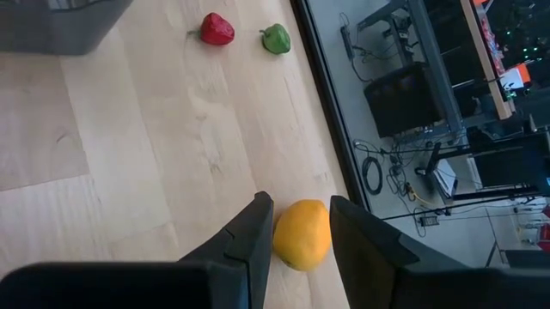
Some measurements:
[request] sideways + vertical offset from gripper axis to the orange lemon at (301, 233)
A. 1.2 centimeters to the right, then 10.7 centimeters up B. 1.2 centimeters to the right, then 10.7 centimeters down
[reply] B
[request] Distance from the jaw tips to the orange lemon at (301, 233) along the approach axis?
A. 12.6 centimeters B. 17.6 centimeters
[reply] A
